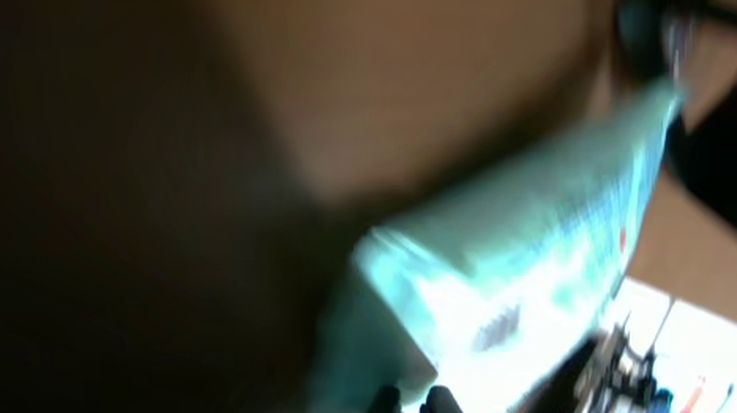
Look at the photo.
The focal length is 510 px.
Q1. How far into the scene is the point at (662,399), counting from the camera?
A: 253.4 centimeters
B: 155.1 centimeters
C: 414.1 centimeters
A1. A

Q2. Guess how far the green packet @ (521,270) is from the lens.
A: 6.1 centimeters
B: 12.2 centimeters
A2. B

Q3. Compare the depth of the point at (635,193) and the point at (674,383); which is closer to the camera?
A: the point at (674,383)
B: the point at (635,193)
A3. B

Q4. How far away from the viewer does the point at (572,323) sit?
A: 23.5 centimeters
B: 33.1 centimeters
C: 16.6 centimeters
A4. C

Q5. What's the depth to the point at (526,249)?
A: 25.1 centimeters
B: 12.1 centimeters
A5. B

